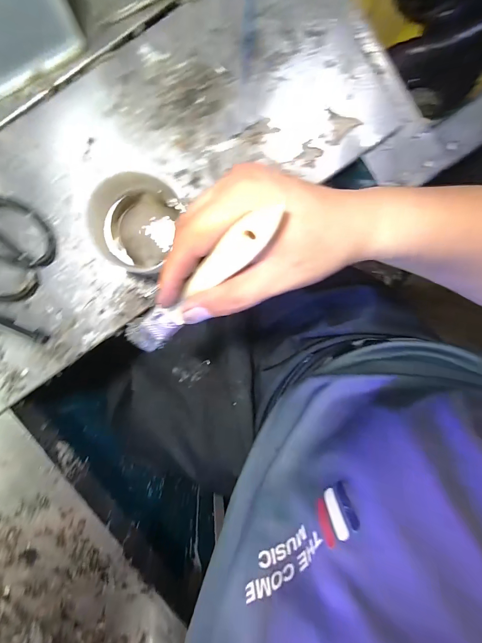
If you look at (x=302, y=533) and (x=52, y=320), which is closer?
(x=302, y=533)

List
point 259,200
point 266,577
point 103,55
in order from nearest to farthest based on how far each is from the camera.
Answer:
point 259,200 → point 266,577 → point 103,55

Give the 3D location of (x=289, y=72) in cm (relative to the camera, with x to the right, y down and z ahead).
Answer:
(5.2, -27.4, 30.4)

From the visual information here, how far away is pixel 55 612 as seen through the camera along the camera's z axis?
37.2 centimetres

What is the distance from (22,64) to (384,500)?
0.488 meters

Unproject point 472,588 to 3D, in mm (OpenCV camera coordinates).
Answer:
(104, 119, 153)

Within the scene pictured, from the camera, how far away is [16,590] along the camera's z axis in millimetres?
360

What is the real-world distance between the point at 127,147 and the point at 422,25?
1.653 ft

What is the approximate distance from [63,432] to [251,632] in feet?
1.223

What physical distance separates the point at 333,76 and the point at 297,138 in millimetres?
79

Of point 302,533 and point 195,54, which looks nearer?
point 302,533

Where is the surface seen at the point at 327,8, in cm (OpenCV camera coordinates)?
(9.3, -34.2, 30.0)

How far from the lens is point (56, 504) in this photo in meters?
0.348

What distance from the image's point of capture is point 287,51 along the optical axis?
0.986 ft

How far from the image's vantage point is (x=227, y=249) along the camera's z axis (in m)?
0.155

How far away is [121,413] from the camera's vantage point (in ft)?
1.760

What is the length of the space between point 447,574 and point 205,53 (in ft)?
1.477

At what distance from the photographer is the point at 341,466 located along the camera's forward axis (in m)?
0.270

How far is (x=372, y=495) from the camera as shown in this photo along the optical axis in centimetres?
22.5

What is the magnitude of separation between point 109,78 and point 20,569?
1.865 feet

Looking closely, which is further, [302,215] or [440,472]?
[440,472]

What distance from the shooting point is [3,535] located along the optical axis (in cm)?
34.6

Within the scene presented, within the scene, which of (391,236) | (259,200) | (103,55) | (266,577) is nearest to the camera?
(259,200)
